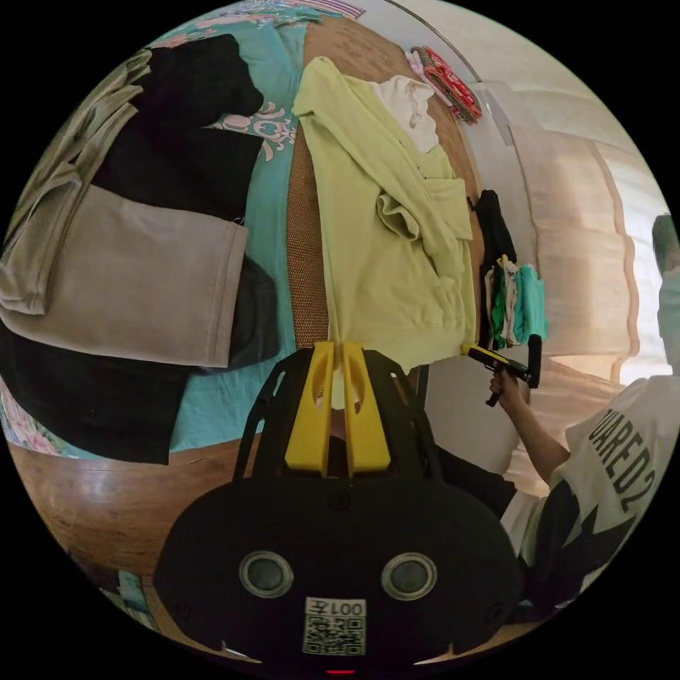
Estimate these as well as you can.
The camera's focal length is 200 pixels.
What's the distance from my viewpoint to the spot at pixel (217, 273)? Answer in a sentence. Looking through the camera, the spot at pixel (217, 273) is about 11.9 centimeters away.
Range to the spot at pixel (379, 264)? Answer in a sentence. The z-distance from the camera to the spot at pixel (379, 264) is 24.9 centimeters.
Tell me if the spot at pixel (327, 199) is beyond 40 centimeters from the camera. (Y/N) N
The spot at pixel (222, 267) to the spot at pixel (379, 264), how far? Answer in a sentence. The spot at pixel (222, 267) and the spot at pixel (379, 264) are 19.2 centimeters apart.
